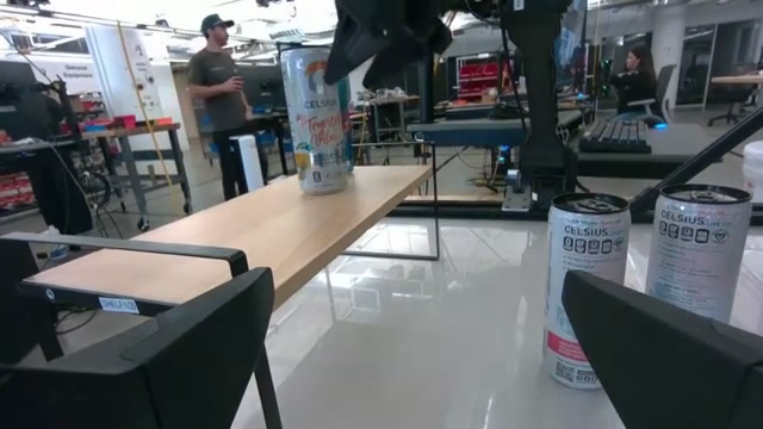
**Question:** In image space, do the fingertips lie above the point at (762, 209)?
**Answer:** No.

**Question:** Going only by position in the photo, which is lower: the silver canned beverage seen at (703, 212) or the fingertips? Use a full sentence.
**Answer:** The fingertips are lower in the photo.

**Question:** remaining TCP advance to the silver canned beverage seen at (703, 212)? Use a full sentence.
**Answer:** Depth-wise, along the approach, the silver canned beverage seen at (703, 212) lies in front of the fingers by 16.8 cm.

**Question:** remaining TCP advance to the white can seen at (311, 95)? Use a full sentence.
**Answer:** Depth-wise, along the approach, the white can seen at (311, 95) lies in front of the fingers by 34.6 cm.

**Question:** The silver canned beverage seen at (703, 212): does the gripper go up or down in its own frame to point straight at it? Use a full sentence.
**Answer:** In the gripper frame, pointing straight at the silver canned beverage seen at (703, 212) requires the gripper to move down.

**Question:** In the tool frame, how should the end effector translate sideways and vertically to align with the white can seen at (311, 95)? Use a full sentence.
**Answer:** In the tool frame, pointing the fingers straight at the white can seen at (311, 95) calls for a shift of 9.2 cm to the left and 3.7 cm up.

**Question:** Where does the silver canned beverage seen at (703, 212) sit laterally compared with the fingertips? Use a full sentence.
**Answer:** The horizontal offset in the image from the tool tip to the silver canned beverage seen at (703, 212) is 22.3 cm to the right.

